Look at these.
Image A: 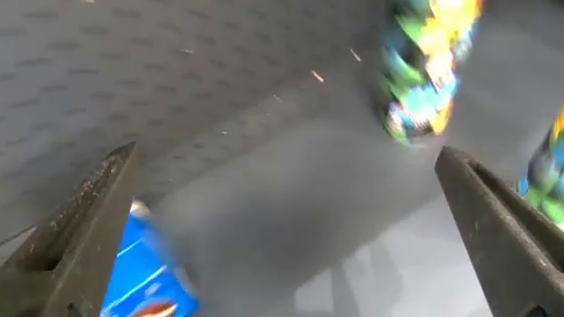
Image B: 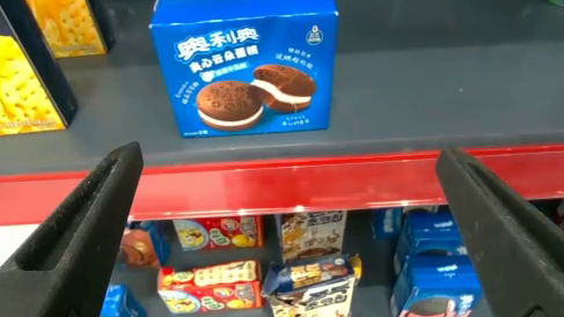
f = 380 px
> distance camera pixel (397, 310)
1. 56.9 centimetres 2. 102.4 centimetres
1.
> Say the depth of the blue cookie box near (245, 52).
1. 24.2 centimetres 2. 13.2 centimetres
1.
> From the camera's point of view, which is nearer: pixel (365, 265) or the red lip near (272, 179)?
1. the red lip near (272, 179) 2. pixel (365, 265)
1.
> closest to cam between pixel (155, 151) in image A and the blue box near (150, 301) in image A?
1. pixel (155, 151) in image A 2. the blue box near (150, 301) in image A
2.
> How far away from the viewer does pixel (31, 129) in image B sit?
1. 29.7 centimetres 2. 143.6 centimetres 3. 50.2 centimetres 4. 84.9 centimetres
1.
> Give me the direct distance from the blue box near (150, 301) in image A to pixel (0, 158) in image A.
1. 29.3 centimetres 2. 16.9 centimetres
2.
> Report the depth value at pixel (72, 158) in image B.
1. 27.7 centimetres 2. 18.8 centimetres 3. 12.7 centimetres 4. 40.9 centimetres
1.
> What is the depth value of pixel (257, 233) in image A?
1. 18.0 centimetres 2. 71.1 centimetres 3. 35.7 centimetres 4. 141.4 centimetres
3.
